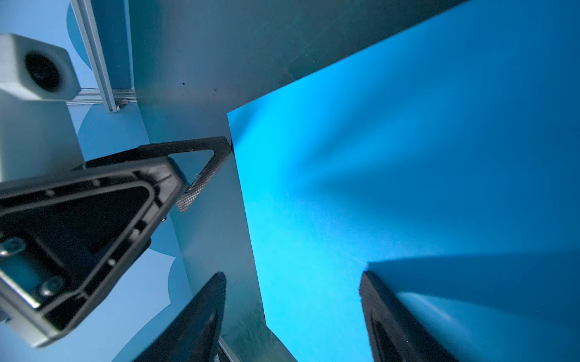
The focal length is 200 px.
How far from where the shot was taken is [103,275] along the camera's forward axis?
0.306 ft

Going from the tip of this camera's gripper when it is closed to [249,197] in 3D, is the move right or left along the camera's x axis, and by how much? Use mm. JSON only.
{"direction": "left", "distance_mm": 32}

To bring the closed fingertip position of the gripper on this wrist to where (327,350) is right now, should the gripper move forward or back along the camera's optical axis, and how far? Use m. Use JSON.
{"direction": "forward", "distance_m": 0.028}

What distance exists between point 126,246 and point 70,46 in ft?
2.395

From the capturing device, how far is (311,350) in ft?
0.448

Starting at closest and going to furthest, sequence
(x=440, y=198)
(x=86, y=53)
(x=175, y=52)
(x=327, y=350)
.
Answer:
1. (x=440, y=198)
2. (x=327, y=350)
3. (x=175, y=52)
4. (x=86, y=53)

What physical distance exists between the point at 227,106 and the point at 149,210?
0.284ft

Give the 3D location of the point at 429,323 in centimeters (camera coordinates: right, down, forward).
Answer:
(4.8, 5.1, 7.2)

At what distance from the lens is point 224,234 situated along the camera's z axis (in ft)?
0.739

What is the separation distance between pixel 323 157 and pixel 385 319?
0.205 ft

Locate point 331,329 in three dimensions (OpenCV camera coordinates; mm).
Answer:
(22, 86, 115)

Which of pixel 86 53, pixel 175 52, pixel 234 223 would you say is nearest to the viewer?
pixel 234 223

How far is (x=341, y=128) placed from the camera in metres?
0.082

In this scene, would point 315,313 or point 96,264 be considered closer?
point 96,264

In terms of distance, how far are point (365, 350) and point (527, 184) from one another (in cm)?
9.6

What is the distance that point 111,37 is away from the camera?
1.651 ft

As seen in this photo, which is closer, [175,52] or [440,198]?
[440,198]

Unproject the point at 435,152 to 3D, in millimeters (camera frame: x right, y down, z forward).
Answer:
(42, -4, 60)

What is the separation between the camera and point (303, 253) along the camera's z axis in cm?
11.9

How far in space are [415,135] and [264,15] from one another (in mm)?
88

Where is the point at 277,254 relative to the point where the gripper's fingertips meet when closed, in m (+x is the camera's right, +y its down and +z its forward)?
(-0.010, 0.006, 0.048)

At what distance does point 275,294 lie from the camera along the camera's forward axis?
159mm

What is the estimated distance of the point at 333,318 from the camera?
4.37 inches

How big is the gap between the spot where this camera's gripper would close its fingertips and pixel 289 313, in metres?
0.073

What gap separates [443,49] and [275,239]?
4.95 inches

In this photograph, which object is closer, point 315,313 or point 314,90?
point 314,90

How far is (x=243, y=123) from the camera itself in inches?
5.45
